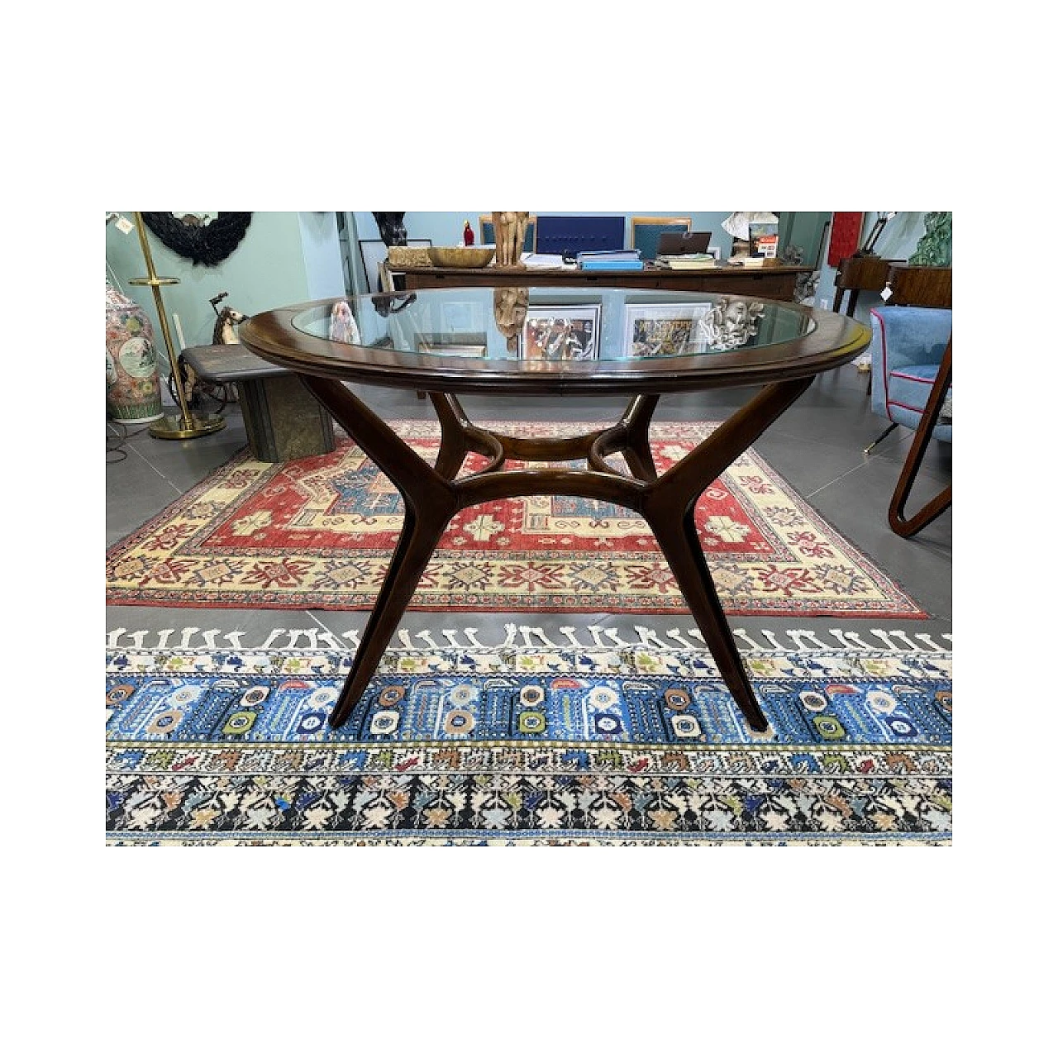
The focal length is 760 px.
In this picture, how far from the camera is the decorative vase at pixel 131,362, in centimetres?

363.8 cm.

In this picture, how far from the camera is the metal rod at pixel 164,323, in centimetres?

359.6 cm.

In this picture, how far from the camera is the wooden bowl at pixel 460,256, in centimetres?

378.7 cm.

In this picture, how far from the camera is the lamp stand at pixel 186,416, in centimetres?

357.3 cm.

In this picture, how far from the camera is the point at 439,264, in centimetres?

379.2 cm.

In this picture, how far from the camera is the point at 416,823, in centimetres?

168.3 cm.

